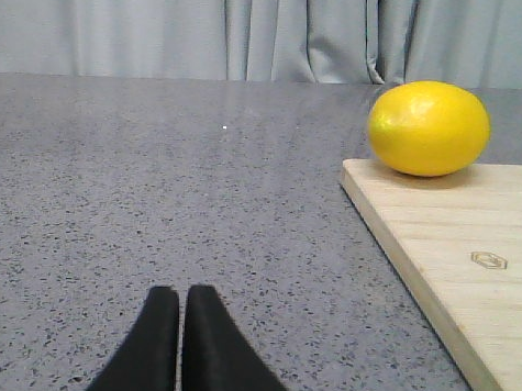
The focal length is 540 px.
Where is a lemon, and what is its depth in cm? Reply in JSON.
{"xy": [428, 126], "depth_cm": 33.8}
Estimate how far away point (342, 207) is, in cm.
37.4
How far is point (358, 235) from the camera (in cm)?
33.7
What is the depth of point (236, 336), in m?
0.091
